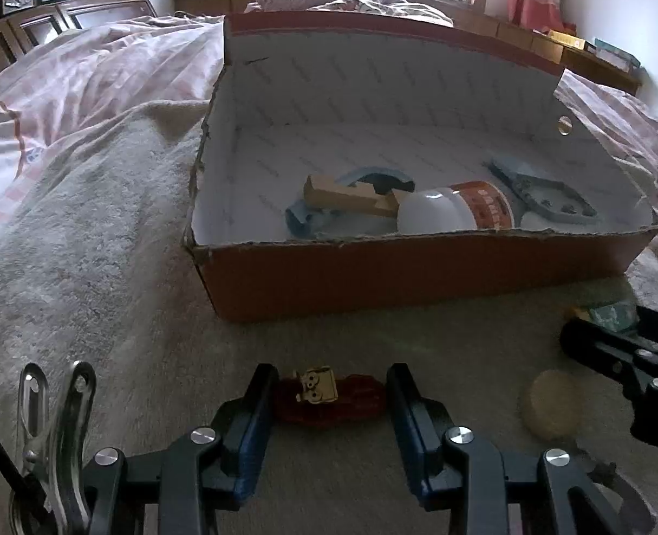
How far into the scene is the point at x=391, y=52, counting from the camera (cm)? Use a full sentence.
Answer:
The point at x=391, y=52 lies at roughly 19.8 centimeters from the camera.
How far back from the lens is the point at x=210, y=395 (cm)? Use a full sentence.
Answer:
From the viewpoint of this photo, the point at x=210, y=395 is 11.7 centimeters away.
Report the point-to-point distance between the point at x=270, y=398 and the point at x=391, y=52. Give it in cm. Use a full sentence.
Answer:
The point at x=391, y=52 lies at a distance from the point at x=270, y=398 of about 22.6 centimeters.
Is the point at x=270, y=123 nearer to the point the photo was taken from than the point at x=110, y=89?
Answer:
Yep
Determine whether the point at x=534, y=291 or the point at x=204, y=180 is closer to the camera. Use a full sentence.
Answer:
Checking the point at x=534, y=291 against the point at x=204, y=180, the one with less depth is the point at x=204, y=180.
